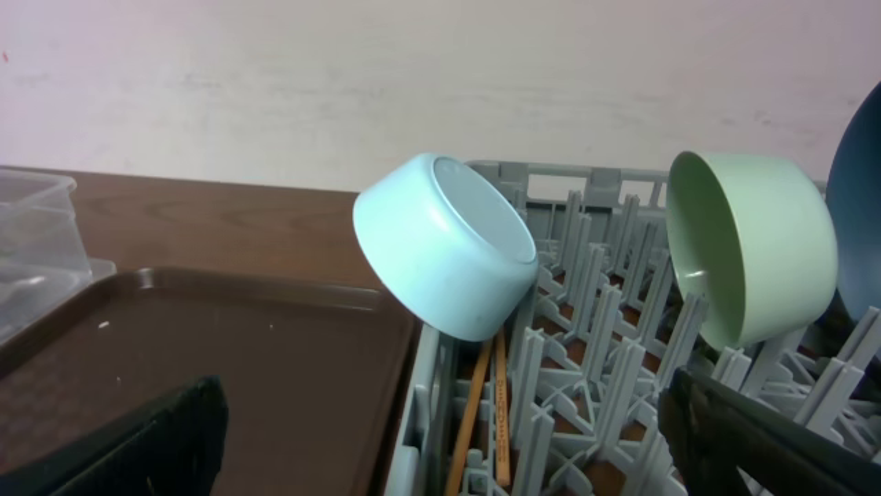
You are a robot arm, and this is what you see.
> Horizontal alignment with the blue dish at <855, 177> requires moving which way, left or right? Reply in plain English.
Looks like right.
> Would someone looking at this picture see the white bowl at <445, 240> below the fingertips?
No.
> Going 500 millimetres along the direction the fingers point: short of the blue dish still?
No
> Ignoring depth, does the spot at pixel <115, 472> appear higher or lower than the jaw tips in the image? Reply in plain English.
In the image, the spot at pixel <115, 472> appears lower than the jaw tips.
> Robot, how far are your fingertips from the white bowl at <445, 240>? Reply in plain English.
Around 126 millimetres, I'd say.
